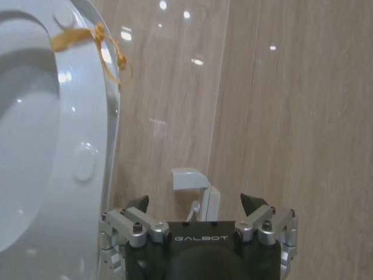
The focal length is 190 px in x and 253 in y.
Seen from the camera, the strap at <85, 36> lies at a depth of 0.34 metres.
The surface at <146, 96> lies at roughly 0.69 metres from the camera.
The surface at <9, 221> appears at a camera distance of 0.35 metres.
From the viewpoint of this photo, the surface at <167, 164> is 0.68 metres away.
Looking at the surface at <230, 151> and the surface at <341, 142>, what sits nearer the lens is the surface at <341, 142>.
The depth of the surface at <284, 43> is 0.45 metres.
